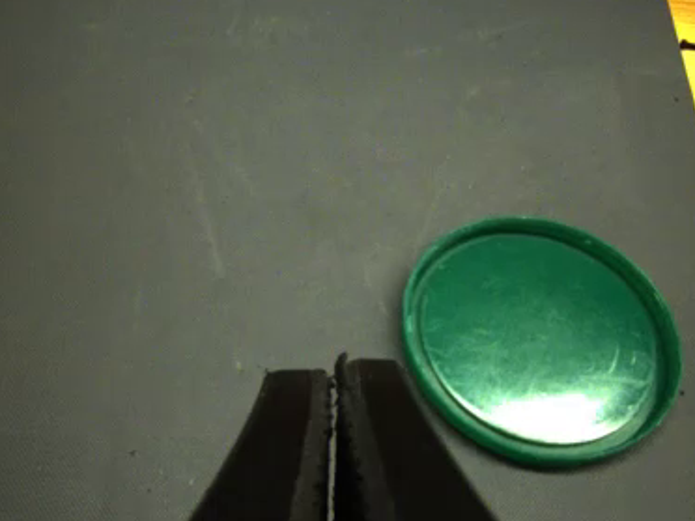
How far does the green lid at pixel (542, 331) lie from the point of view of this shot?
30.2cm
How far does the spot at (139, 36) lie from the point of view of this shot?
37.2cm
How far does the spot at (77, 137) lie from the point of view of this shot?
34.1cm
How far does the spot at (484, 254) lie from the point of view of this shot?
31.7cm
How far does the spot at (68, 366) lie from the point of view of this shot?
29.0cm
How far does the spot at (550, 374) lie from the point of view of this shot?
29.3cm
